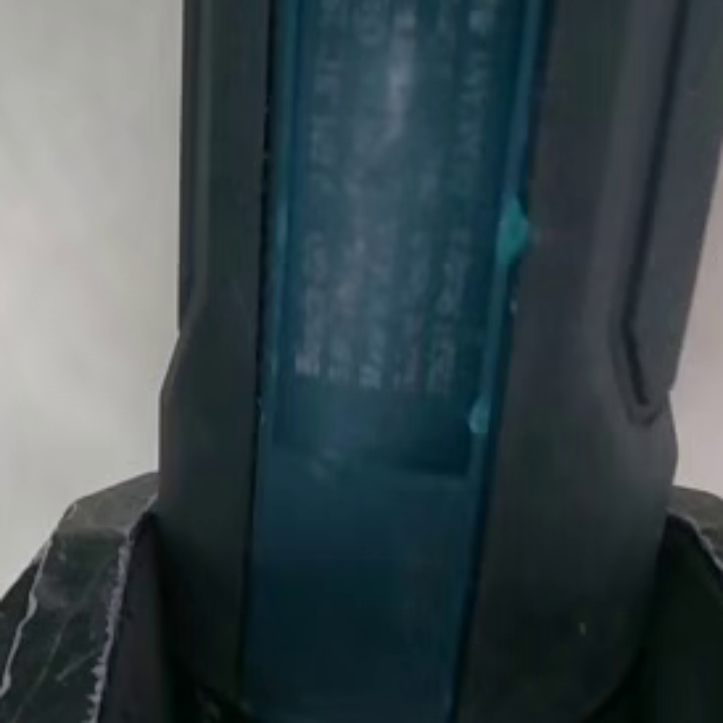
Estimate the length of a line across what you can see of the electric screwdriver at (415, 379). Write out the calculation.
True span: about 3.3 cm
Endpoints: (169, 368), (669, 391)
Apparent span = sqrt((669 - 169)^2 + (391 - 368)^2) = 501 px
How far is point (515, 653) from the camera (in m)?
0.070
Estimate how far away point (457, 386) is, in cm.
6.2
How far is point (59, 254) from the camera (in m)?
0.096
